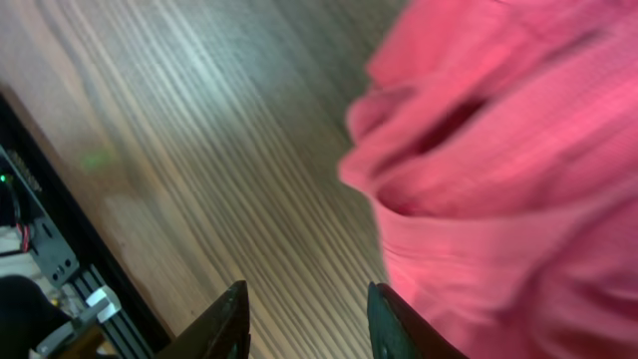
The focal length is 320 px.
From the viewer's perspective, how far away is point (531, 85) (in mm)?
131

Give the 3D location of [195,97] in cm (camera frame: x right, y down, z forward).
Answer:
(-8.0, -5.4, 21.5)

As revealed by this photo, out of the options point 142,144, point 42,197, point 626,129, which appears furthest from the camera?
point 42,197

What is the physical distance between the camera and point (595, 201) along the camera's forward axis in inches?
5.45

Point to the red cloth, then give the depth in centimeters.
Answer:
[498,170], 14.4 centimeters

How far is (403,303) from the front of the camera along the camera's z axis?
0.08 meters

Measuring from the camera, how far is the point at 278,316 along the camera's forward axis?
23.9 cm

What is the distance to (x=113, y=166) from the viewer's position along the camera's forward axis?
0.883ft

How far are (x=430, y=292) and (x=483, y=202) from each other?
6.0 cm

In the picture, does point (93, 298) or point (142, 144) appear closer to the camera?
point (142, 144)

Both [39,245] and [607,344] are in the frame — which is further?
[39,245]

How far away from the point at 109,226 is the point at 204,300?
0.382 feet

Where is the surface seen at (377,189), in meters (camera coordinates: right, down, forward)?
(0.032, 0.006, 0.169)

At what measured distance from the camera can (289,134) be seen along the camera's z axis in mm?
194

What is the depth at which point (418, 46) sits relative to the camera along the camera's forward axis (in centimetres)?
14.8

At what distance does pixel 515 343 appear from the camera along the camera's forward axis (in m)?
0.17

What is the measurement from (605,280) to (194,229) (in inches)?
9.79

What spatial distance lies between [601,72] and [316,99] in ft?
0.41
